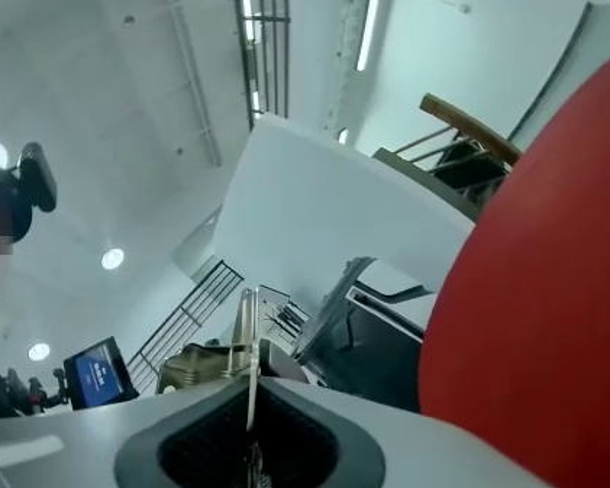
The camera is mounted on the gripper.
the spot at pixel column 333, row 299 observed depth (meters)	1.07
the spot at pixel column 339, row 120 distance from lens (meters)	3.87
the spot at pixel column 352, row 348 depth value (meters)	0.91
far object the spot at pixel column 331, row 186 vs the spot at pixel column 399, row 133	spot at pixel column 399, row 133
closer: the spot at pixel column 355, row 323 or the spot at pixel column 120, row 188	spot at pixel column 355, row 323
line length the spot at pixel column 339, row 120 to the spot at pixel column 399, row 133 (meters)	1.08
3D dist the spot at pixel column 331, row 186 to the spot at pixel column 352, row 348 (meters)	0.96
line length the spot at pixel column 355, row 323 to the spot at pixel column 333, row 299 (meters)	0.16
